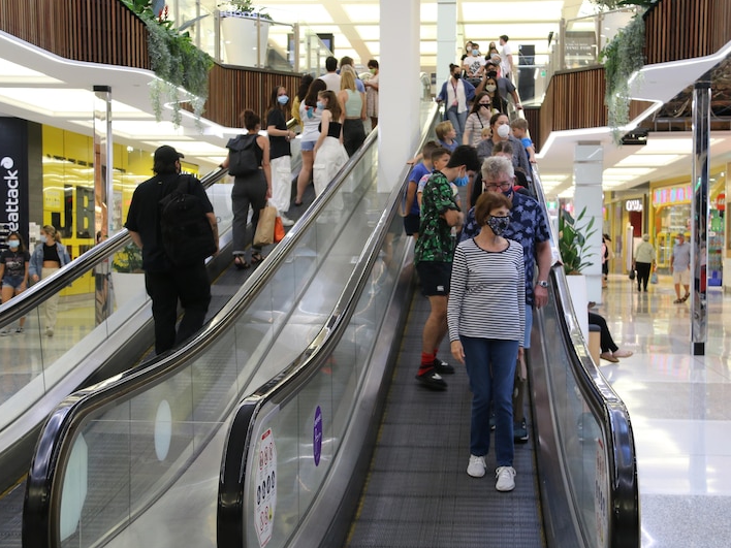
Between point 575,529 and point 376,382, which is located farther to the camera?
point 376,382

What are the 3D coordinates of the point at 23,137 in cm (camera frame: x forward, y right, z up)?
(1861, -748, 298)

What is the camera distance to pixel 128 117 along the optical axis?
16750mm

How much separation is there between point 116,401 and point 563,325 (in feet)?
7.35

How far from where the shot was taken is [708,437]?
22.5 feet

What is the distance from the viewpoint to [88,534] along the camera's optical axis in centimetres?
353

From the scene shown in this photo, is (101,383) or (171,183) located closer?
(101,383)

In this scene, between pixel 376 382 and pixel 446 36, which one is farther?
pixel 446 36

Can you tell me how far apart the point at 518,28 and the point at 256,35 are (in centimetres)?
1312

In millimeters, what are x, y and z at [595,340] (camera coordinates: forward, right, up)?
(9772, 2677, -770)

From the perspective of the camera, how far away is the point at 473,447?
4829 mm

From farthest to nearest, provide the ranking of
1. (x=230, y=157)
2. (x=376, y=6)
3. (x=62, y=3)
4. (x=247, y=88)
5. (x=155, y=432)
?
(x=376, y=6), (x=247, y=88), (x=62, y=3), (x=230, y=157), (x=155, y=432)

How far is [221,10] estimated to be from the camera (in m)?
17.3

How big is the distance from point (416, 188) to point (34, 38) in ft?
18.6

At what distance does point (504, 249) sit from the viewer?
4.55 metres

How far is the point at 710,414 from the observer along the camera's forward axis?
7.71 metres

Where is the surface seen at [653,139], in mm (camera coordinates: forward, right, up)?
(20227, 6941, 3240)

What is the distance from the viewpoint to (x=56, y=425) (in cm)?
329

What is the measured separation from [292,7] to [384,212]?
65.8 ft

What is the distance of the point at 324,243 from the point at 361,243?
3.12 feet

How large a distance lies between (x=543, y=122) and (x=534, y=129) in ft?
5.24

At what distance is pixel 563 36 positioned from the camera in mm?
17523

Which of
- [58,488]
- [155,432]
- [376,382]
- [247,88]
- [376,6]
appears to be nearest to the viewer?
[58,488]
